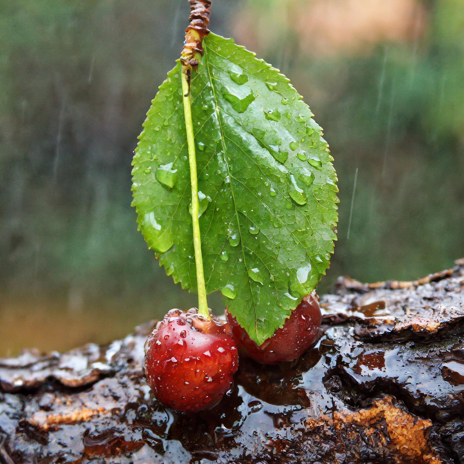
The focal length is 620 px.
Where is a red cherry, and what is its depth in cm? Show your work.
Location: (190, 361)
Edges: (189, 411), (192, 309)
Span in pixels = √((192 − 189)² + (411 − 309)²) = 102 px
Physical span ≈ 1.9 cm
Depth = focal length × physical span / span in pixels = 620 × 1.9 / 102 = 11.5 cm
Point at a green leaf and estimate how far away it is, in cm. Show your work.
Location: (239, 187)
Edges: (206, 38), (271, 333)
Span in pixels = √((271 − 206)² + (333 − 38)²) = 302 px
Physical span ≈ 6.2 cm
Depth = focal length × physical span / span in pixels = 620 × 6.2 / 302 = 12.7 cm
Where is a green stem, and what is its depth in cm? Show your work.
Location: (194, 196)
Edges: (183, 65), (205, 318)
Span in pixels = √((205 − 183)² + (318 − 65)²) = 254 px
Physical span ≈ 5.0 cm
Depth = focal length × physical span / span in pixels = 620 × 5.0 / 254 = 12.2 cm
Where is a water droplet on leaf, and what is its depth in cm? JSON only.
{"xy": [156, 234], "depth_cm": 12.6}
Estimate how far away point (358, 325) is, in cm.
13.8
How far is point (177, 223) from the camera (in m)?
0.127
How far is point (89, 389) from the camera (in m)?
0.141
